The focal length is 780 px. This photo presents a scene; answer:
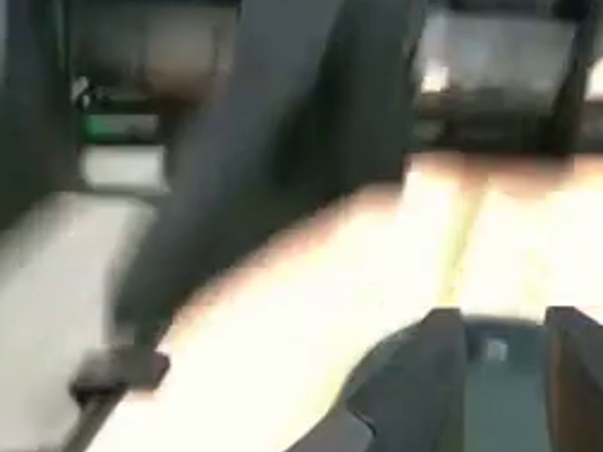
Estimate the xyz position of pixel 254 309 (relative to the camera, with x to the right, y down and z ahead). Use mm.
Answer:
(-29, 56, 530)

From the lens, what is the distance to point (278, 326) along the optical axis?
0.51 metres

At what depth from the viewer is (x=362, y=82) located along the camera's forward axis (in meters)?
0.17

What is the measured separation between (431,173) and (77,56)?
1.537ft

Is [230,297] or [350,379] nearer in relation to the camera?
[350,379]

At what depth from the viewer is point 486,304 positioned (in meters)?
0.48

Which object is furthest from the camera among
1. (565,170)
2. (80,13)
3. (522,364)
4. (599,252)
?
(565,170)

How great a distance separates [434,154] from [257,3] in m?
0.51

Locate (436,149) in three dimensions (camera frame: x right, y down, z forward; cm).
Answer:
(11.5, -6.4, 63.7)

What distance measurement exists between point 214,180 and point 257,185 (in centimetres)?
1.1

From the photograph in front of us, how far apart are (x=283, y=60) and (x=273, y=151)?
17 mm

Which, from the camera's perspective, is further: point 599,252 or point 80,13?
point 599,252

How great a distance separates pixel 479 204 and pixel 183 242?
455mm

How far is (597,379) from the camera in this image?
3.04 inches

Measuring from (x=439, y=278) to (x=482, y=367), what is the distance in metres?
0.09

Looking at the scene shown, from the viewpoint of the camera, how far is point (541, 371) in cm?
41.5

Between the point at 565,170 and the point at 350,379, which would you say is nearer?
the point at 350,379

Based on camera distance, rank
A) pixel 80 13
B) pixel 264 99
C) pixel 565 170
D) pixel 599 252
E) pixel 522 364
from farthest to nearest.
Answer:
pixel 565 170 > pixel 599 252 > pixel 522 364 > pixel 80 13 > pixel 264 99

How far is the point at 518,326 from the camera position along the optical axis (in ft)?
1.40

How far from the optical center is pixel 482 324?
0.43m

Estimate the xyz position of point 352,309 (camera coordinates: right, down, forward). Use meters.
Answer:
(0.035, 0.054, 0.505)

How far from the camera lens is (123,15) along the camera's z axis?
0.17 metres

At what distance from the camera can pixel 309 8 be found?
0.14 m
